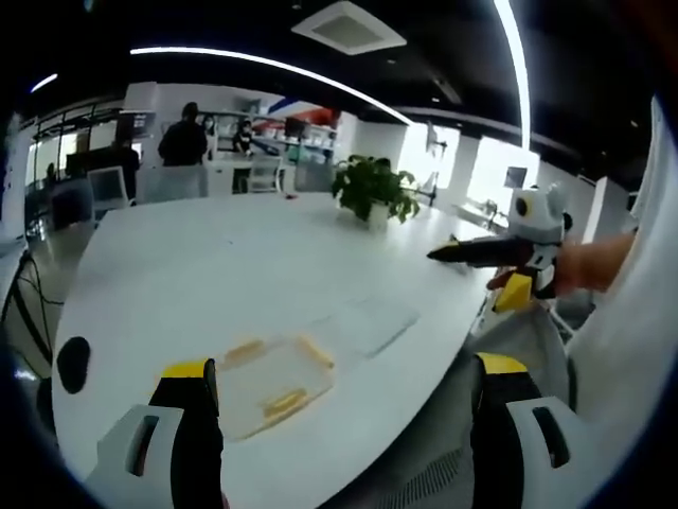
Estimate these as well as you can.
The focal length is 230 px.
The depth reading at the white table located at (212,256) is 49.1 cm.
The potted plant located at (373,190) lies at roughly 83.7 cm from the camera.
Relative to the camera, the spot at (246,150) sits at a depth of 383.9 cm.
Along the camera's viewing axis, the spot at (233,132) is 406.1 cm out.
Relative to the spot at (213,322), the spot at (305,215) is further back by 61.9 cm.
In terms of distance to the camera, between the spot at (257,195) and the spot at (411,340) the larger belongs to the spot at (257,195).
